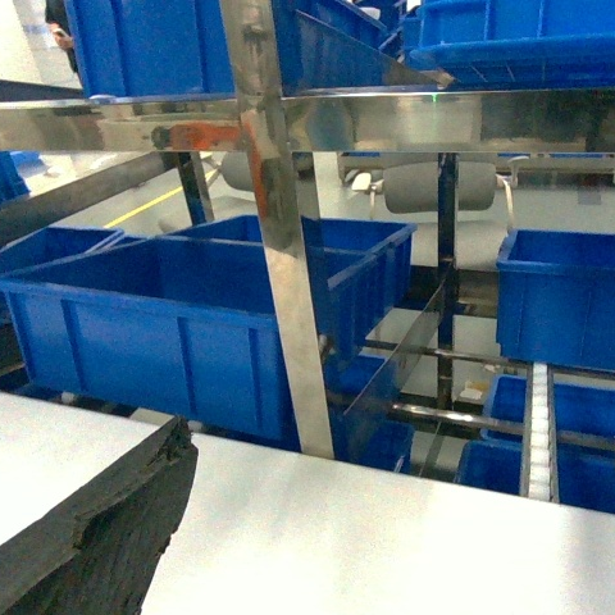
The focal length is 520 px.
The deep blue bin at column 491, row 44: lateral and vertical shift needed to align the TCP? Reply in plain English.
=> Lining the jaws up with the deep blue bin at column 491, row 44 requires a translation of 5.8 cm right and 6.0 cm up.
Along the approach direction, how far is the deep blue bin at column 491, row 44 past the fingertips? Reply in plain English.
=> The axial distance from the jaws to the deep blue bin at column 491, row 44 is 24.0 cm.
